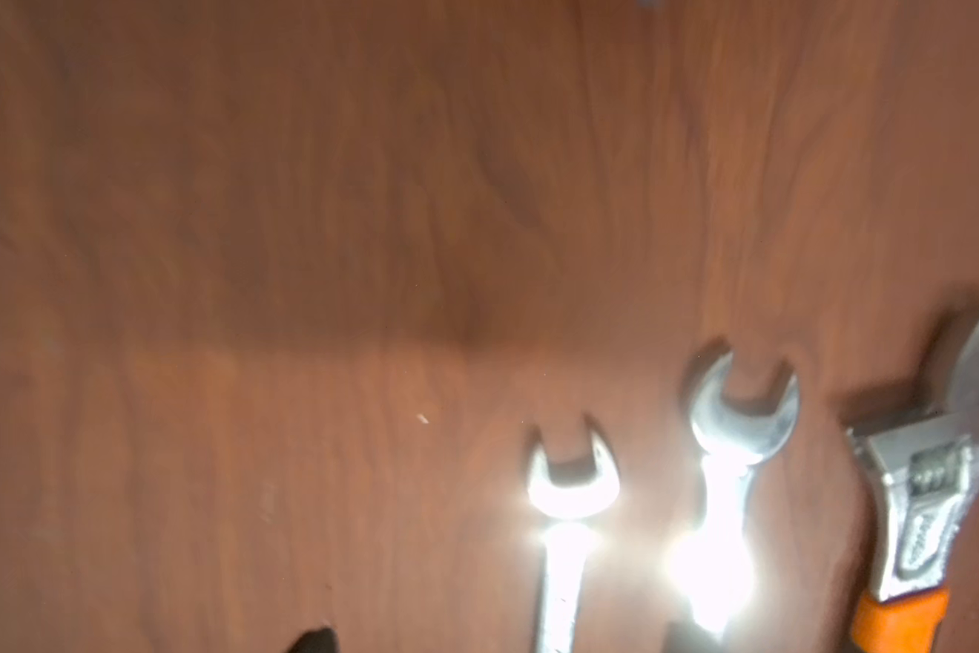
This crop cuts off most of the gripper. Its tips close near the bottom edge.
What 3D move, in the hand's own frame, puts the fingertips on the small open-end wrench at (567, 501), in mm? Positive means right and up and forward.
20, -29, 64
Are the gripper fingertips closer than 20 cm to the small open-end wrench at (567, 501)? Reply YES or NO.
YES.
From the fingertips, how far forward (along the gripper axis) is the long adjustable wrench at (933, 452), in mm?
60
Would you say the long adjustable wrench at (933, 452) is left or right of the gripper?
right
